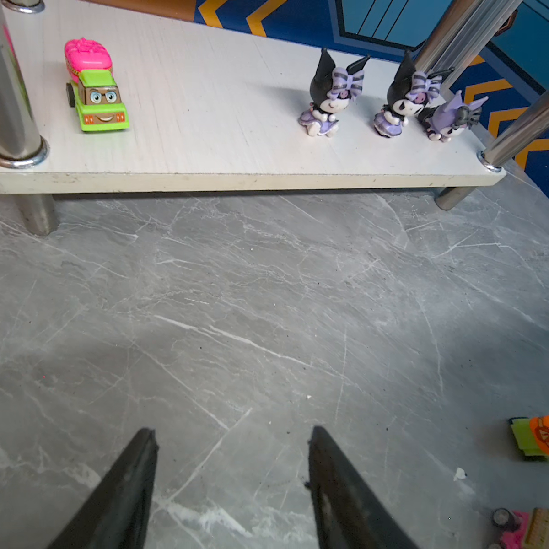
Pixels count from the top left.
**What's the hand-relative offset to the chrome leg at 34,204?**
5 inches left, 1 inch up, 5 inches forward

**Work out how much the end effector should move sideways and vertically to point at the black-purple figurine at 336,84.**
3 inches right, 4 inches up

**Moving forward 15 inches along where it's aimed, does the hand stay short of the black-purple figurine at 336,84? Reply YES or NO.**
NO

